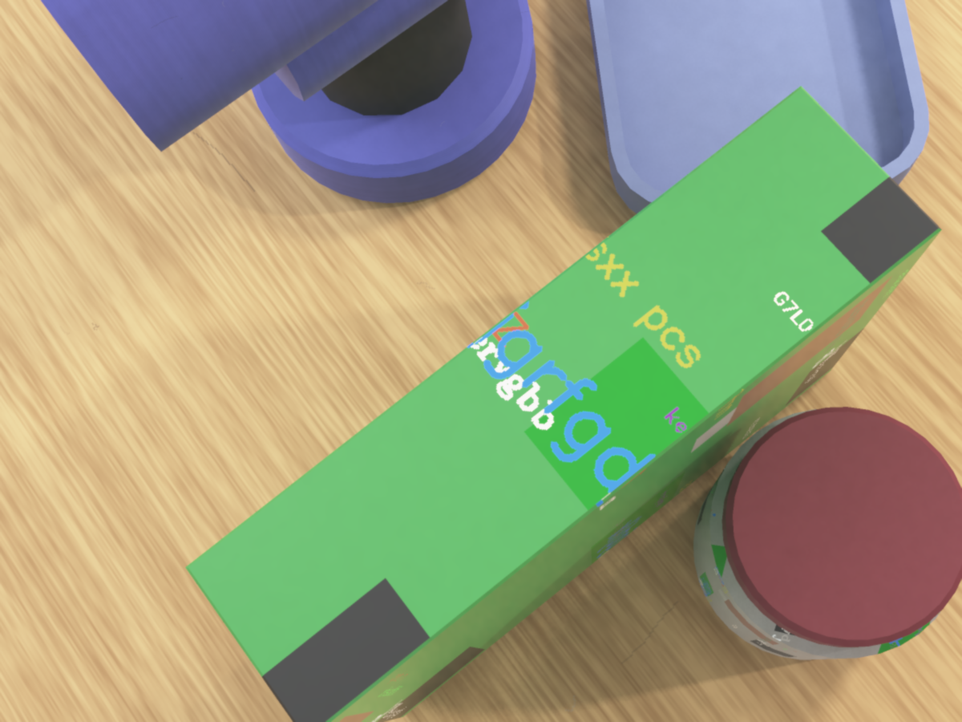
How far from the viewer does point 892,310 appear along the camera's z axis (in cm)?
48.4

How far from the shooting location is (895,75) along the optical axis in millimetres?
499

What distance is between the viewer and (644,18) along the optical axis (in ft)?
1.714

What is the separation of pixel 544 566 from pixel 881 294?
0.129 m

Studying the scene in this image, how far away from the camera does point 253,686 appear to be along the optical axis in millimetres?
471

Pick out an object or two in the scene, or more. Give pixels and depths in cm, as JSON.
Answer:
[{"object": "box", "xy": [566, 422], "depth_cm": 32.0}]

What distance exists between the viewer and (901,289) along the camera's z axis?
0.486m

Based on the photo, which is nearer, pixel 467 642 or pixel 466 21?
pixel 467 642

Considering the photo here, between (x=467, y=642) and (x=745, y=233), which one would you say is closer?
(x=745, y=233)

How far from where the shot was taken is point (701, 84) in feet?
1.681

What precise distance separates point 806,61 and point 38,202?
337 millimetres

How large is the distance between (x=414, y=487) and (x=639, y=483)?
0.064m

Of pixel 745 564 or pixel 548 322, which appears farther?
pixel 745 564

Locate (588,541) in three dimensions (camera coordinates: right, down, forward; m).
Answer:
(0.034, 0.056, 0.379)

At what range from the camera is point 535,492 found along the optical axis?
1.039 feet

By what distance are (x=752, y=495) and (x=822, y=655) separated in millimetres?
56

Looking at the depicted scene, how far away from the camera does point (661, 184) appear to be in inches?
19.81

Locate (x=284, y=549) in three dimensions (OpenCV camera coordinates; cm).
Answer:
(-5.2, 5.0, 31.9)
